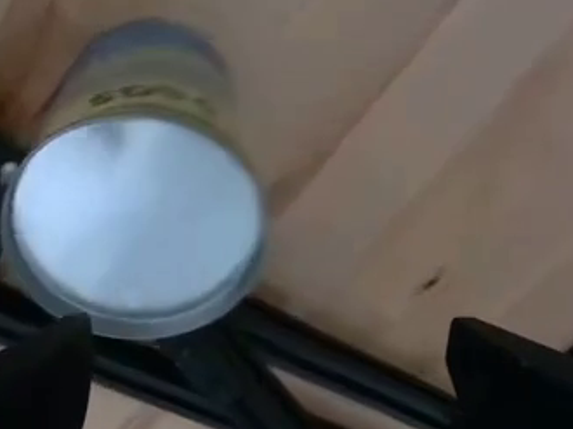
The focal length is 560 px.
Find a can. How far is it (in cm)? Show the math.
Location: (136, 224)
Opposite edges: (1, 220), (242, 154)
Size in the image = sqrt((242 - 1)^2 + (220 - 154)^2) = 250 px
True size ≈ 6.6 cm
Distance = focal length * true size / size in the image = 560 * 6.6 / 250 = 14.8 cm
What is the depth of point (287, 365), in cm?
30.9
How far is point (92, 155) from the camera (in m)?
0.140
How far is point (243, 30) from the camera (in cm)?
21.5
